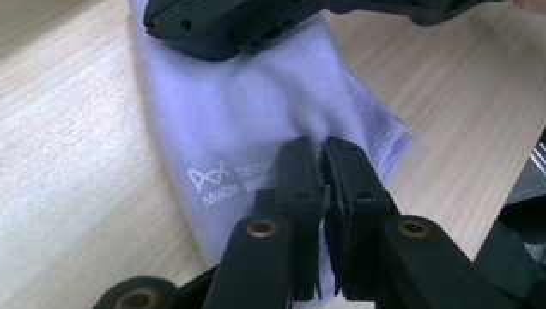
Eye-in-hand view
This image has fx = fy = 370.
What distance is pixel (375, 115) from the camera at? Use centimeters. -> 11 cm.
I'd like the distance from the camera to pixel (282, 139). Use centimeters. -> 9 cm.
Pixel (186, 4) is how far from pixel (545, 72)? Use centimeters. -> 19 cm.
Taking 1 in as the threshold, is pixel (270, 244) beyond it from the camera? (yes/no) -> Yes.
